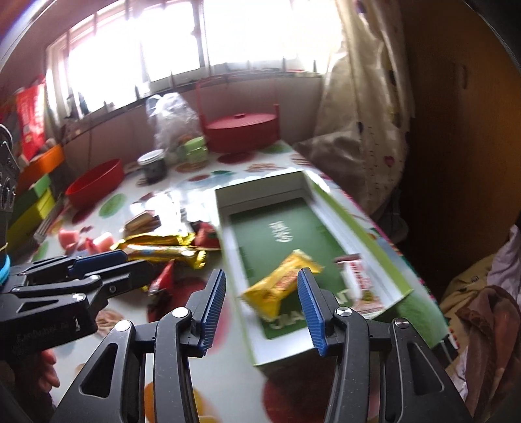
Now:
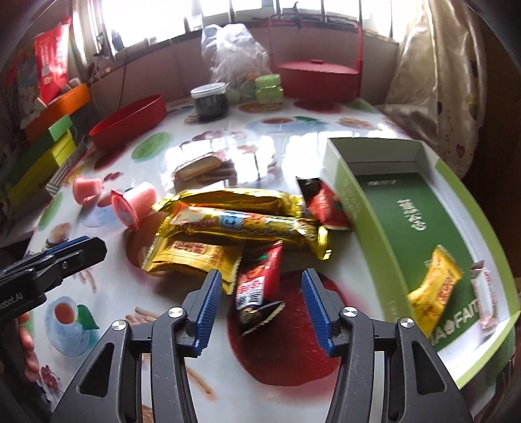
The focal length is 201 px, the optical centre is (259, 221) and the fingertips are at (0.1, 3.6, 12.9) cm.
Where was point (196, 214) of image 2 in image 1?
[130, 250]
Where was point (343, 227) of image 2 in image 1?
[215, 248]
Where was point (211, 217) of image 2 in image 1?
[137, 251]
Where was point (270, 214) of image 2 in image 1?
[171, 245]
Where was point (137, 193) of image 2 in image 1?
[101, 240]
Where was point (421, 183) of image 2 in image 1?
[303, 205]
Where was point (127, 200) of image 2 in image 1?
[96, 245]
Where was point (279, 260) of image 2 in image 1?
[170, 270]
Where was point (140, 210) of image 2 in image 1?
[103, 250]
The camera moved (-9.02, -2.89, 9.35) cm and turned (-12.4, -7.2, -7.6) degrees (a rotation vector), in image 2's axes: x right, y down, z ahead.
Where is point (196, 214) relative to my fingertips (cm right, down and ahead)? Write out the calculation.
Match in image 1: (130, 250)
Lens distortion: too large to triangulate
Depth ≈ 14.7 cm
Right of the camera ≈ -4.8 cm
Down from the camera ≈ -0.5 cm
From the fingertips = (right, down, depth) - fingertips = (-4.8, -0.5, 14.7) - (0.1, 3.6, 12.9) = (-4.9, -4.1, 1.8) cm
Would the fingertips close on that exact spot? no
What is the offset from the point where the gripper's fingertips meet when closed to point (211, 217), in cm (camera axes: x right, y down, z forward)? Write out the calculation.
Match in image 1: (137, 251)
Lens distortion: too large to triangulate
Depth ≈ 14.4 cm
Right of the camera = (x - centre x) × depth / focal length = (211 - 259) × 14.4 / 201 = -3.4 cm
Down from the camera = (y - centre y) × depth / focal length = (217 - 221) × 14.4 / 201 = -0.3 cm
From the fingertips = (right, down, depth) - fingertips = (-3.4, -0.3, 14.4) - (0.1, 3.6, 12.9) = (-3.5, -3.9, 1.5) cm
Would the fingertips close on that exact spot? no
